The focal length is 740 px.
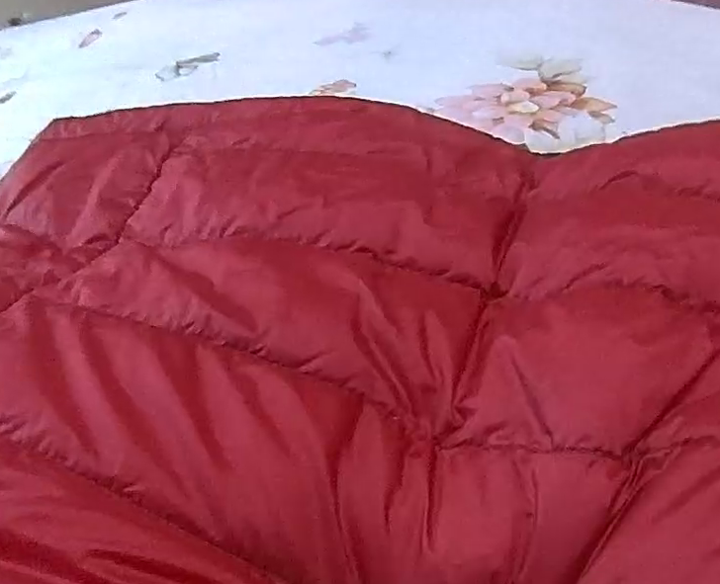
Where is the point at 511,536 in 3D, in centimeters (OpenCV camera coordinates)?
(3.2, 5.2, 15.1)

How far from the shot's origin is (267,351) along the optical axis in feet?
0.685

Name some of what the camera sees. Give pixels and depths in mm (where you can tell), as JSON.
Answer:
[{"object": "big red quilted jacket", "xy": [480, 359]}, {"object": "floral bed", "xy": [333, 42], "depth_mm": 533}]

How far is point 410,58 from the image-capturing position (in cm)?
47.0

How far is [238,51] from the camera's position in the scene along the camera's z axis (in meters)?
0.549

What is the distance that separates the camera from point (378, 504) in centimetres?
16.6

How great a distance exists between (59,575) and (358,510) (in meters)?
0.070

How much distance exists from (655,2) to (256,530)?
572mm

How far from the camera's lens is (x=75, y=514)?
0.152 metres

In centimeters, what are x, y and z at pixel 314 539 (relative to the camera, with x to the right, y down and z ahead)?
(-1.1, 5.6, 16.4)

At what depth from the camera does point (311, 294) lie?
0.729ft

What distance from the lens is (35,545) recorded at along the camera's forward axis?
14.6cm

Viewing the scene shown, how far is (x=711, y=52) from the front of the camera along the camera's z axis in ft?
1.509
